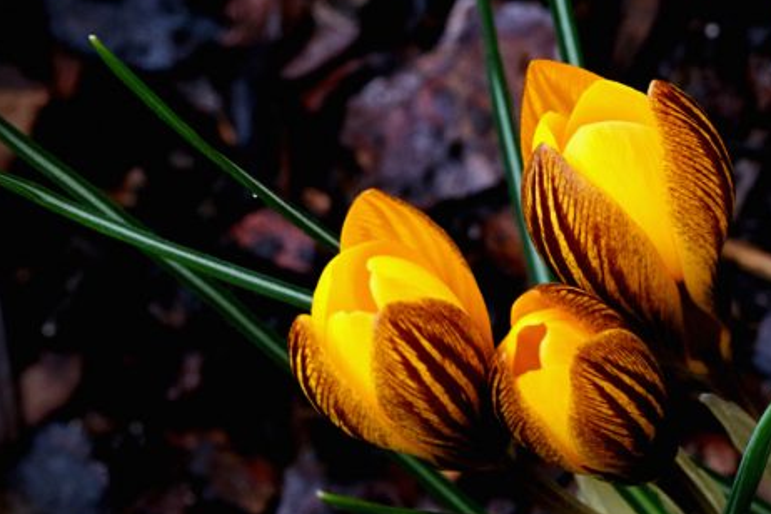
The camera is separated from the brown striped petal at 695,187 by 190 millimetres.
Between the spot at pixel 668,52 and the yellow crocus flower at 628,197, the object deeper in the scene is the spot at pixel 668,52.
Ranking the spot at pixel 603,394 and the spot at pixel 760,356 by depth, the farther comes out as the spot at pixel 760,356.
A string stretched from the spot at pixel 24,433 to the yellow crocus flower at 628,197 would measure 168 millimetres.
